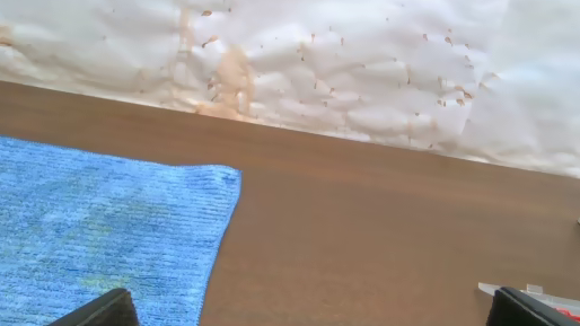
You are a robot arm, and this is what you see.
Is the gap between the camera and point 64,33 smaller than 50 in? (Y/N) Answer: Y.
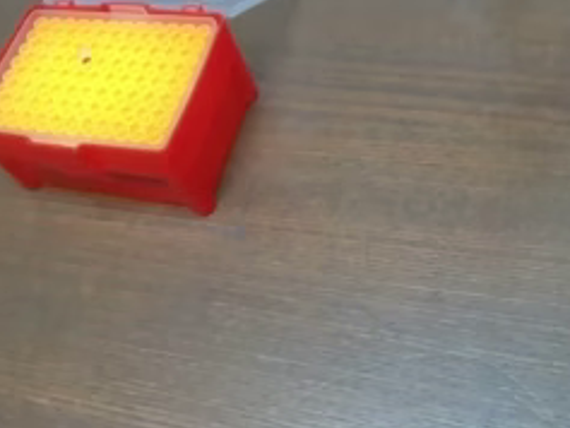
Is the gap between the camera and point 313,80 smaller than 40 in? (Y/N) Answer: Y.
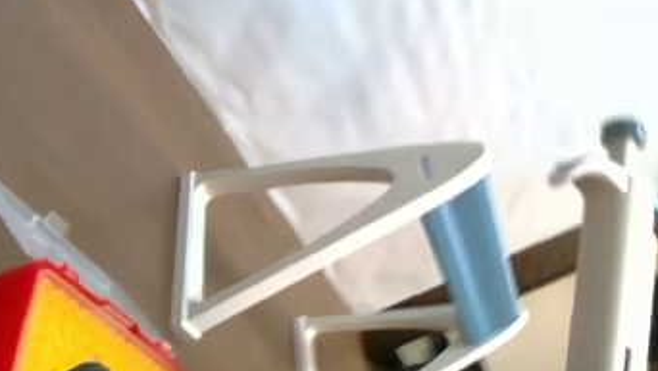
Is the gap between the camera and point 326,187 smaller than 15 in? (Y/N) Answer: N.
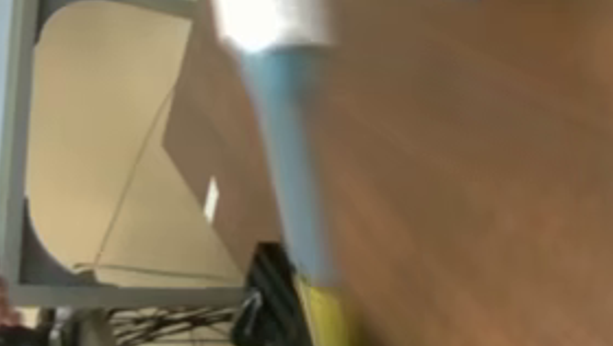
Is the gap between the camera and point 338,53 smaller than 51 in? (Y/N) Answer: Y.
